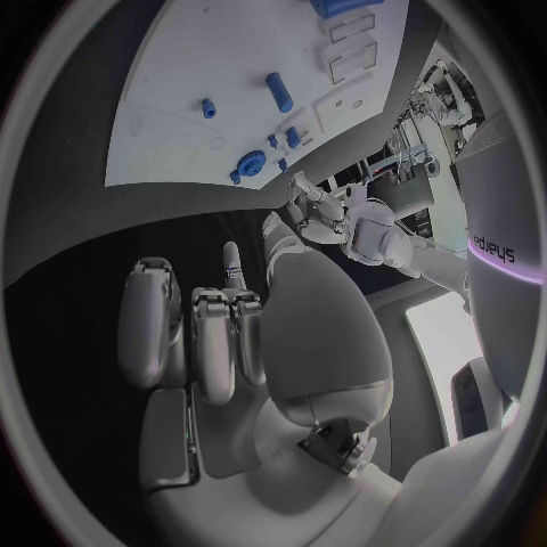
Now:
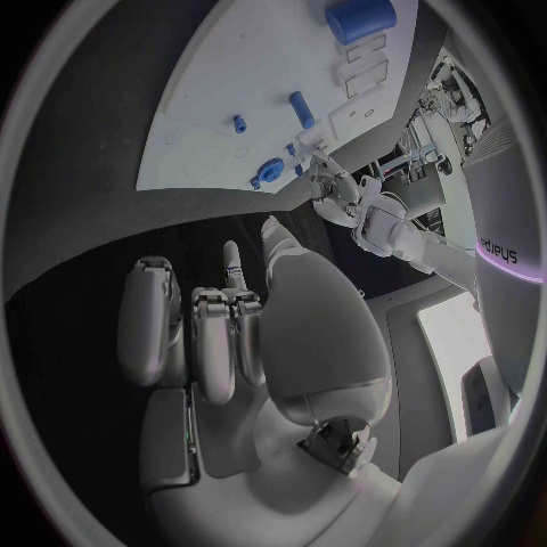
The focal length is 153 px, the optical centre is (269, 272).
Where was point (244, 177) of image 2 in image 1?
[222, 170]
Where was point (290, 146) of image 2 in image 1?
[271, 137]
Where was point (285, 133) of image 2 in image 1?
[264, 122]
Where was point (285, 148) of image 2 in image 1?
[266, 140]
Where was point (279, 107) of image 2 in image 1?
[255, 90]
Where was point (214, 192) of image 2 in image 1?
[191, 186]
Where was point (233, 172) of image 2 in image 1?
[209, 165]
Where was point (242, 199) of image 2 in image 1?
[222, 196]
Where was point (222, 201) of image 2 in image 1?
[201, 196]
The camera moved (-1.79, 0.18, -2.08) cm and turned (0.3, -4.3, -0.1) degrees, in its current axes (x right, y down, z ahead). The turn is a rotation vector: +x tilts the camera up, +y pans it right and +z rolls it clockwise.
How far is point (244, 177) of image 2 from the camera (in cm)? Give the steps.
Match in image 1: (222, 170)
Lens distortion: too large to triangulate
Depth by eye ≈ 28.9 cm
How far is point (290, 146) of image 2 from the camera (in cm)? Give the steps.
Match in image 1: (271, 137)
Lens distortion: too large to triangulate
Depth by eye ≈ 24.9 cm
